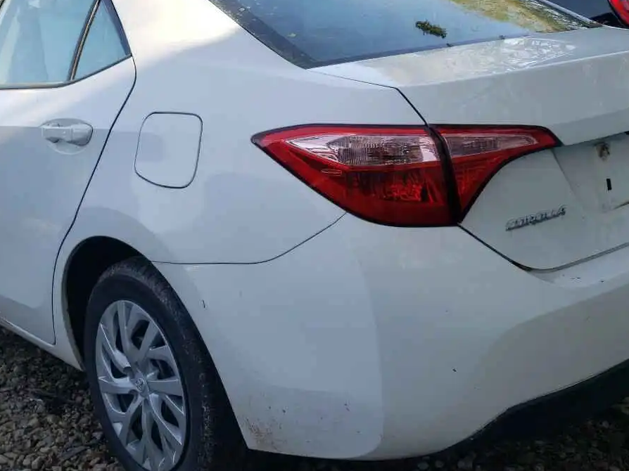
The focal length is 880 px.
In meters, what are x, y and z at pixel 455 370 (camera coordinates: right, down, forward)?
(0.30, 0.29, 1.89)

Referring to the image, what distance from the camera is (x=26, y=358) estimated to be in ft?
12.2

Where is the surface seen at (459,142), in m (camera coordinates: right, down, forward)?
(0.31, -0.20, 1.88)

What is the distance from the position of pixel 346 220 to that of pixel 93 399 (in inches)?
50.0

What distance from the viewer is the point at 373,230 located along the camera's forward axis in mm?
1860

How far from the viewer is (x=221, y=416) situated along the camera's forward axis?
2.25 metres

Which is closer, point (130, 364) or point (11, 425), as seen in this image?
point (130, 364)

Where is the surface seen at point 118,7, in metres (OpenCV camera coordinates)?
(-0.59, -0.69, 2.60)

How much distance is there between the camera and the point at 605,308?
2030mm

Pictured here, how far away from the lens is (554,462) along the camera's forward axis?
8.76 feet

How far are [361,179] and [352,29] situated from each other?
2.33ft

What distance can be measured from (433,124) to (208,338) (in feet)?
2.48

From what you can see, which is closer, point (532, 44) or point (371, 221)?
point (371, 221)

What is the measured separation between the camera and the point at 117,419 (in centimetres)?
263

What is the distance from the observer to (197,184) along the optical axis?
6.90 ft

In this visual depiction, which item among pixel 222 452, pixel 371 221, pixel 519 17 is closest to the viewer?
pixel 371 221

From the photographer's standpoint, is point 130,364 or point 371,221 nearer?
point 371,221

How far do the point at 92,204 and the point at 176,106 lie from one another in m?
0.42

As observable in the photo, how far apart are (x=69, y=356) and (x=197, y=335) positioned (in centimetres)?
78

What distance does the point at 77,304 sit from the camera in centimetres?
277

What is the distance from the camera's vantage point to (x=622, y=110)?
2.13 metres

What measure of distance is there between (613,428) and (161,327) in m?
1.49

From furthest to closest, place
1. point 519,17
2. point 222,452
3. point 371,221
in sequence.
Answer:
point 519,17 > point 222,452 > point 371,221
